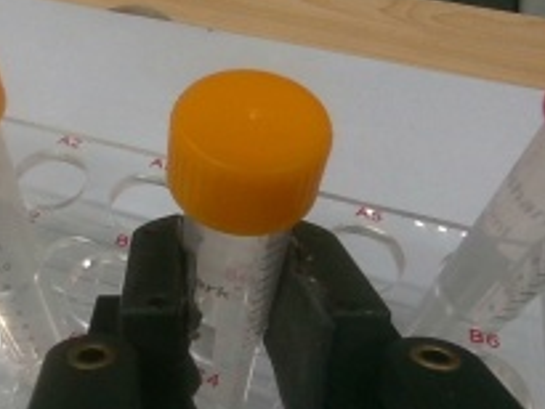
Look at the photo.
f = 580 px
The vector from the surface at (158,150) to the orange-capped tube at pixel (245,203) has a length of 18.3 cm.
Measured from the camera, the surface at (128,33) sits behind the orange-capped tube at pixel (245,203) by 22.3 cm.
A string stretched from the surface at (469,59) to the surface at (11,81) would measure 23.4 cm.
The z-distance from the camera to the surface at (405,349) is 7.5 cm.
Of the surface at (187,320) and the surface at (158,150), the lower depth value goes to the surface at (187,320).
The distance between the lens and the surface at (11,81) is 24.9 cm.
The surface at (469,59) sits 33.1 cm from the camera.
